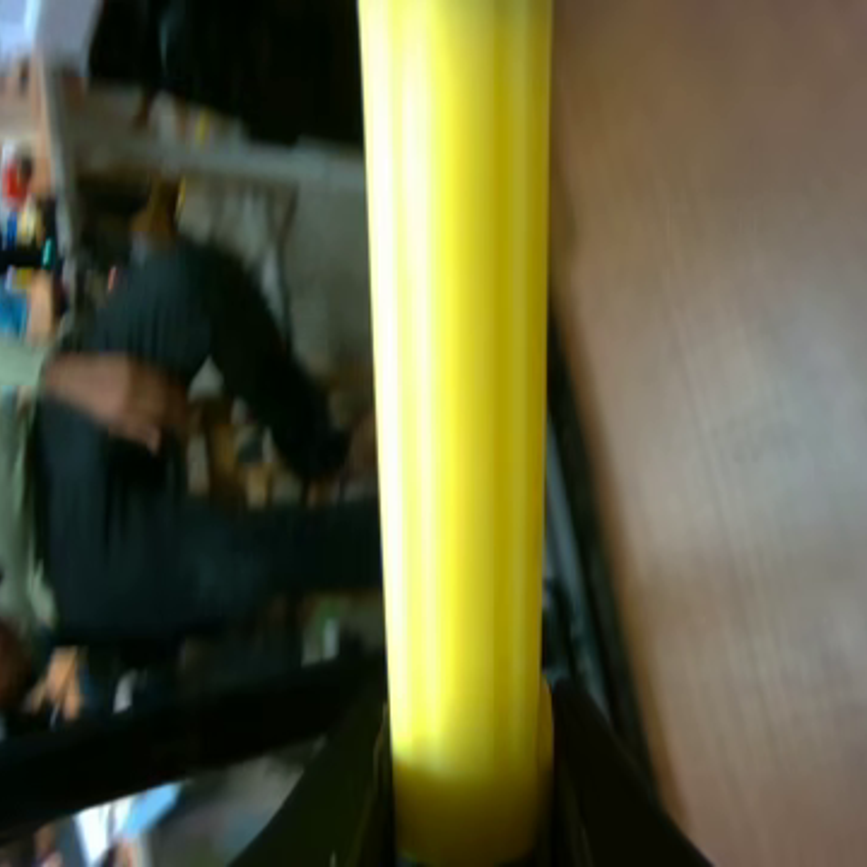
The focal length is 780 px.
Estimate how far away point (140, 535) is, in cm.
88.6
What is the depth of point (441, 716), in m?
0.07
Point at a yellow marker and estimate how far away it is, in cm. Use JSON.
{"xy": [458, 51], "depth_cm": 5.8}
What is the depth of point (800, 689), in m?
0.25
